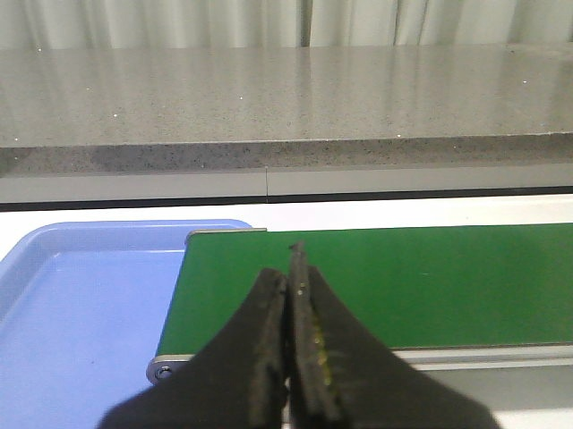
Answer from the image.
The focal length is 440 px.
> Tell me the distance between point 201,399 and point 459,255.
A) 18 centimeters
B) 38 centimeters
B
> Is point 408,406 less than 10 centimeters away from where the picture was taken?
A) No
B) Yes
B
> Quick one: point 132,30 or point 525,356, which is farther out from the camera?
A) point 525,356
B) point 132,30
B
> Determine whether point 459,255 is positioned at a distance of less than 20 centimeters from the camera.
A) No
B) Yes
A
> I want the one farther from the camera, point 201,399 or point 452,264.
A) point 201,399
B) point 452,264
B
> i need the depth for point 479,267
A) 18 centimeters
B) 9 centimeters
C) 38 centimeters
C
